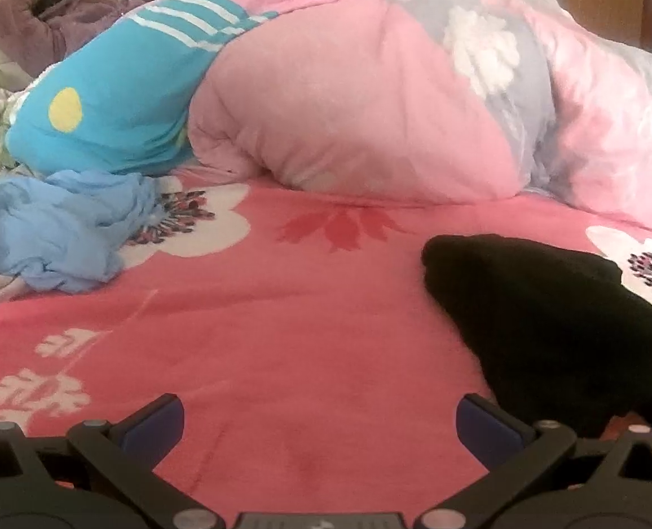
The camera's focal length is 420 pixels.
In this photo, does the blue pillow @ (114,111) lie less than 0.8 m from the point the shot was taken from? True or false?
true

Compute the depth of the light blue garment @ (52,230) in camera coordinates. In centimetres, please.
The camera is 32.3 cm from the light blue garment @ (52,230).

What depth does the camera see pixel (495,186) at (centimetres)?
Around 49.3 cm.

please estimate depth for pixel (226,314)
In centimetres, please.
Approximately 29.4 cm.

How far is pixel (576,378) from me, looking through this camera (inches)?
Roughly 8.4 in from the viewpoint.

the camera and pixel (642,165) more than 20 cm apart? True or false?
true

